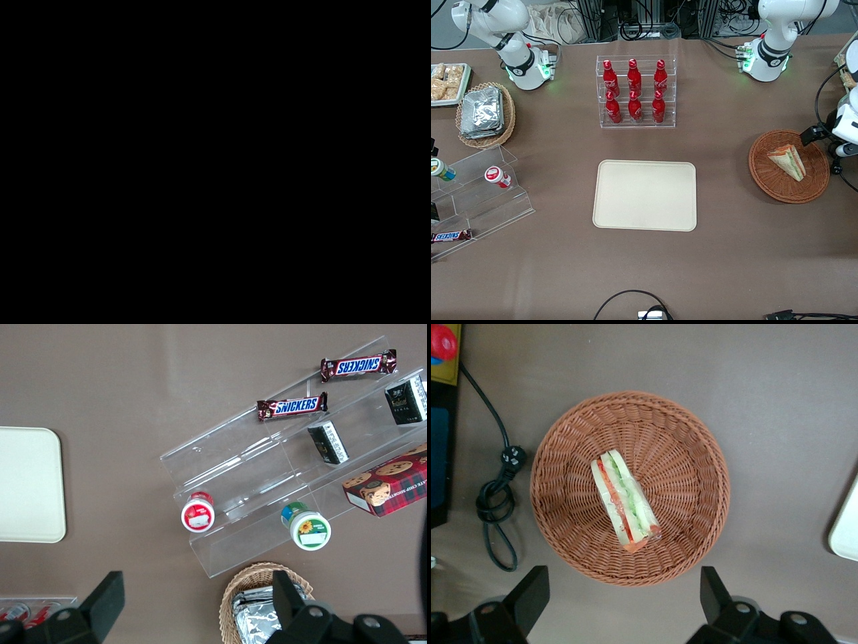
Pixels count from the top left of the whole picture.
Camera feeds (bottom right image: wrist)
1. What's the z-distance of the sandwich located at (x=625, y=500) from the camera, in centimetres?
33.6
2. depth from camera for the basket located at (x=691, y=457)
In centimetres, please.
40.4
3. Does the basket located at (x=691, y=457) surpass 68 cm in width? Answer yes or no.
No
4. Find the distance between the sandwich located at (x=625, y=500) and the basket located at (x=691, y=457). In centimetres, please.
13.4
